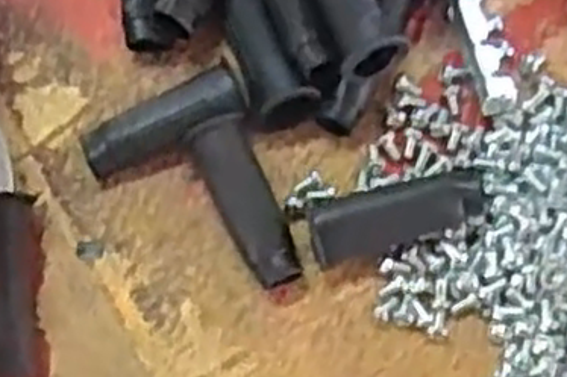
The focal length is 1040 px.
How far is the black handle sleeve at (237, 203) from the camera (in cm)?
36.8
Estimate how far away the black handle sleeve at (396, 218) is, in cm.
35.8
